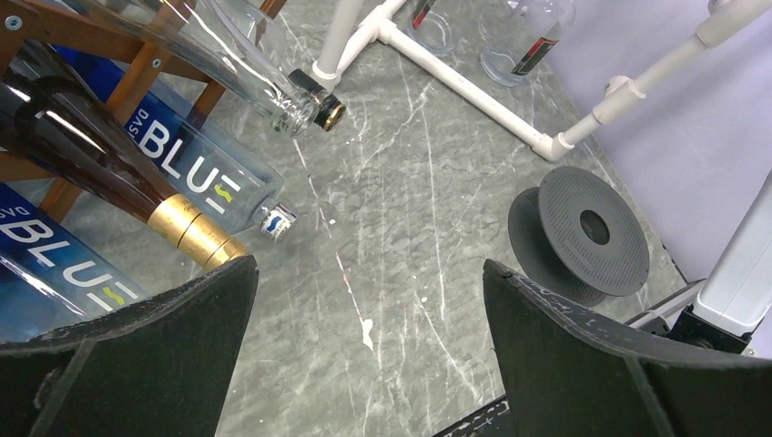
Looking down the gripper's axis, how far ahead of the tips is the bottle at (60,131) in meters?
The bottle at (60,131) is 0.112 m ahead.
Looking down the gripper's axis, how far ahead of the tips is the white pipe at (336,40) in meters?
The white pipe at (336,40) is 0.366 m ahead.
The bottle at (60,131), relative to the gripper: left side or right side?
I'm going with left.
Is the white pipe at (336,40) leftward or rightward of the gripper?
Hmm, left.
